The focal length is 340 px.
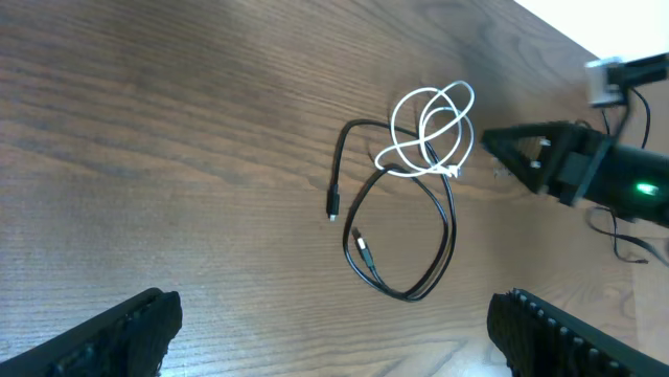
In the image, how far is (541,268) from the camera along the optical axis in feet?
1.82

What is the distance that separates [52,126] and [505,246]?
21.09 inches

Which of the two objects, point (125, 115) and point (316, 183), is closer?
point (125, 115)

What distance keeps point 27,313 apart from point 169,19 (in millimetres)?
229

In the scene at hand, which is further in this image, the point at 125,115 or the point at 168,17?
the point at 168,17

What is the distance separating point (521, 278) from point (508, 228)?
0.266 ft

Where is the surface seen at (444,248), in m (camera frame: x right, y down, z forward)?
(0.136, 0.075, 0.428)

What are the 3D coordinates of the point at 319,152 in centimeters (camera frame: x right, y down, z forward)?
(-1.7, -3.6, 33.7)

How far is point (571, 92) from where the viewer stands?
68.0 centimetres

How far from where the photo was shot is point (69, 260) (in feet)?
0.73

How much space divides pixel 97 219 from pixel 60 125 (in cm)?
6.7

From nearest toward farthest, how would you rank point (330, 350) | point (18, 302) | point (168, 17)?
point (18, 302), point (168, 17), point (330, 350)

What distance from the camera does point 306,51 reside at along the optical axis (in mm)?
338

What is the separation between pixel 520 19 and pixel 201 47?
0.56 m

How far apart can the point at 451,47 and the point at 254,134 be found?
1.058 ft

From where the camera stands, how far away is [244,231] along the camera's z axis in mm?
288

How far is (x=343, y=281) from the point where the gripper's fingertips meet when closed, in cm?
25.1

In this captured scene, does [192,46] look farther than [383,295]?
No

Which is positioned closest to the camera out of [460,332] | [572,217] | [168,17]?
[168,17]

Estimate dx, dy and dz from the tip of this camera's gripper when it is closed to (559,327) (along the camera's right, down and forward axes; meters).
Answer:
(0.049, -0.004, -0.022)

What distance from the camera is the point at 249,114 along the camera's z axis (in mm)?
299

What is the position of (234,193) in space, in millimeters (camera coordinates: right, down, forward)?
(-86, 4, 287)

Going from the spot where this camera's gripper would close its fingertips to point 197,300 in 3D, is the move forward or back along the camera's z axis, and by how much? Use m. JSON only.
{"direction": "forward", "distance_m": 0.168}

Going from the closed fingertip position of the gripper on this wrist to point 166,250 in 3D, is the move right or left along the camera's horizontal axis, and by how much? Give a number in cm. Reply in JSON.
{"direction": "left", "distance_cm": 12.7}

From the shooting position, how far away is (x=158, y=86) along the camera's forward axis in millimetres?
261

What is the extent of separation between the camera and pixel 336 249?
0.34m

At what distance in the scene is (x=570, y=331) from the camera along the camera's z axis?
2.77 inches
